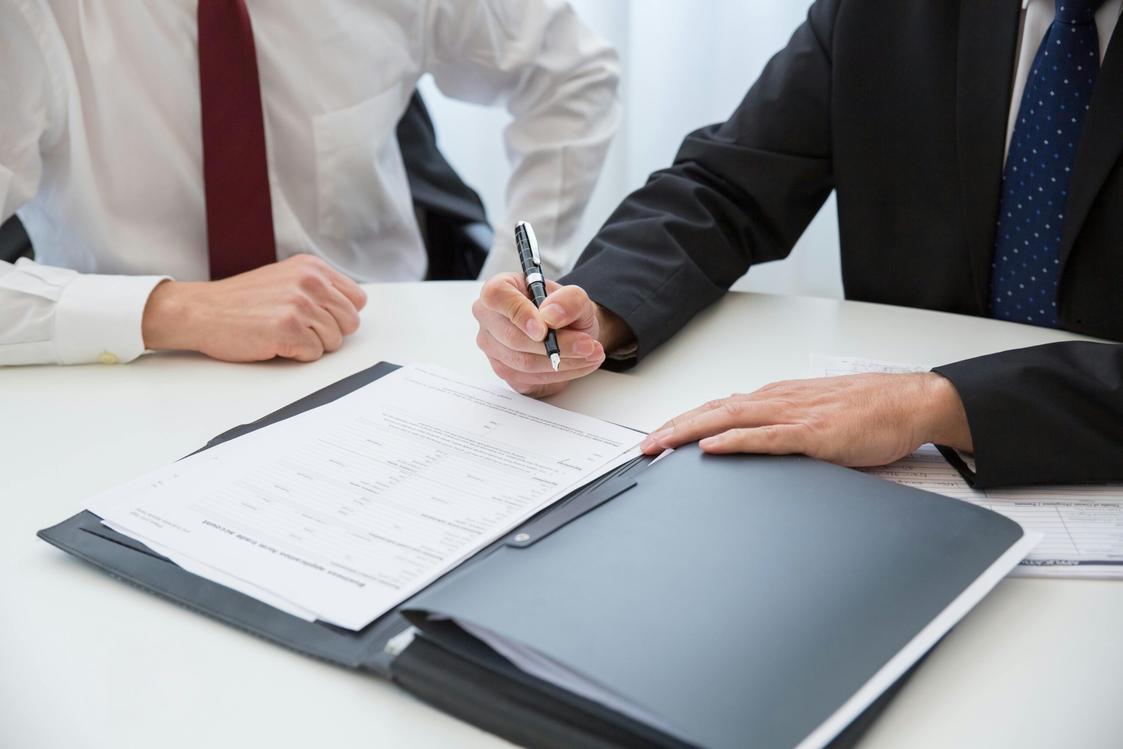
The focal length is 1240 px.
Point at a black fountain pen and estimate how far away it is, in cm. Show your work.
Position in the image: (536, 281)
Endpoints: (520, 221), (557, 370)
Size in pixels = √((557 - 520)² + (370 - 221)²) = 154 px
Physical size ≈ 10.9 cm
Distance from the camera = focal length × physical size / size in pixels = 1240 × 10.9 / 154 = 87.8 cm
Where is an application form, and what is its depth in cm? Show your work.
Position in the image: (368, 492)
Endpoints: (108, 523), (638, 434)
Size in pixels = √((638 - 108)² + (523 - 434)²) = 537 px
Physical size ≈ 32.2 cm
Distance from the camera = focal length × physical size / size in pixels = 1240 × 32.2 / 537 = 74.4 cm
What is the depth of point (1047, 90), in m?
0.945
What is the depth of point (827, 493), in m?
0.697
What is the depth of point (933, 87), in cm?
102.0
